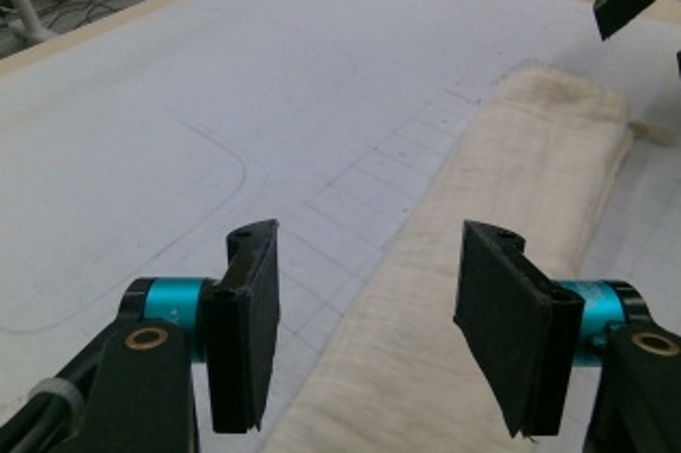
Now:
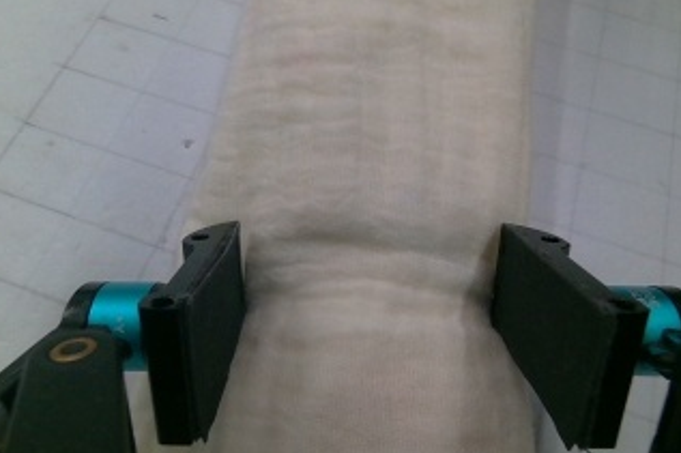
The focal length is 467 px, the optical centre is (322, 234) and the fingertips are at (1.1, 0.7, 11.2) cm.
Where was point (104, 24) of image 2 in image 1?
[374, 152]
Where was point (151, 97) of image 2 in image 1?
[390, 187]
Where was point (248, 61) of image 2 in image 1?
[448, 171]
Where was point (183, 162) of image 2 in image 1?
[400, 217]
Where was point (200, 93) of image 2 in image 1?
[415, 190]
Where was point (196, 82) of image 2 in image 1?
[414, 185]
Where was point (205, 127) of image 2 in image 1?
[413, 205]
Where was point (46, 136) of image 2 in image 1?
[337, 192]
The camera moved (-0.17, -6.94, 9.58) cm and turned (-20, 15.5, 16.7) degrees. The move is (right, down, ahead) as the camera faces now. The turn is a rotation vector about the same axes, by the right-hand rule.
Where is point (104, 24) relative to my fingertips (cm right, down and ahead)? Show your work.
Same point in image 1: (374, 152)
Lens distortion: small
Without the rotation = (374, 152) rotated by (20, -15.5, -16.7) degrees = (189, -30)
Shift in x = 189 - 104 = 85 px
Pixels from centre = 189 - 322 = -133 px
Depth = (focal length * move right - pixels from centre * move ahead) / shift = (467 * (-0.17) - (-133) * 9.58) / 85 = (-79.39 - (-1274.14)) / 85 = 1194.75 / 85 = 14.1 cm
Right of the camera = (x - centre x) * depth / focal length = (104 - 322) * 14.1 / 467 = -6.6 cm
Down from the camera = (y - centre y) * depth / focal length = (24 - 234) * 14.1 / 467 = -6.3 cm
Offset = (right, down, depth) - fingertips = (-6.6, -6.3, 14.1) - (1.1, 0.7, 11.2) = (-7.7, -7.0, 2.9) cm
Between the fingers? no
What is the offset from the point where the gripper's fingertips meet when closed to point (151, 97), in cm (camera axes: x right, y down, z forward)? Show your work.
Same point in image 1: (390, 187)
Lens distortion: small
Without the rotation = (390, 187) rotated by (20, -15.5, -16.7) degrees = (220, 9)
Shift in y = 9 - 97 = -88 px
Pixels from centre = 9 - 234 = -225 px
Depth = (focal length * move down - pixels from centre * move ahead) / shift = (467 * (-6.94) - (-225) * 9.58) / (-88) = (-3240.98 - (-2155.5)) / (-88) = -1085.48 / (-88) = 12.3 cm
Right of the camera = (x - centre x) * depth / focal length = (151 - 322) * 12.3 / 467 = -4.5 cm
Down from the camera = (y - centre y) * depth / focal length = (97 - 234) * 12.3 / 467 = -3.6 cm
Offset = (right, down, depth) - fingertips = (-4.5, -3.6, 12.3) - (1.1, 0.7, 11.2) = (-5.6, -4.3, 1.1) cm
Between the fingers? no
